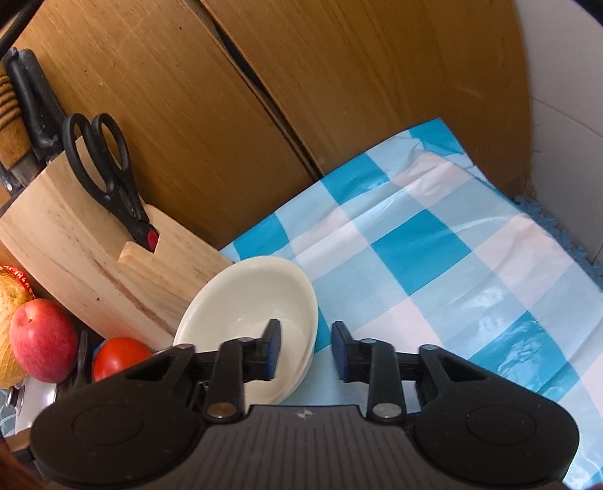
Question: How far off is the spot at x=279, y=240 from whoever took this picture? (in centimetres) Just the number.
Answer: 26.2

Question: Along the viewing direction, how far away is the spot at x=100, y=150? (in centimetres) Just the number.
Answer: 13.7

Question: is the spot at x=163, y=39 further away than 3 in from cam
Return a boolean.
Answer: true

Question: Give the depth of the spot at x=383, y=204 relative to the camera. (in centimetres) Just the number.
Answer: 22.7

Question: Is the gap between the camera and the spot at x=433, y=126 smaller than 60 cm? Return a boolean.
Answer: true

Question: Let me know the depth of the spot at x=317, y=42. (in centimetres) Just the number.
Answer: 18.5

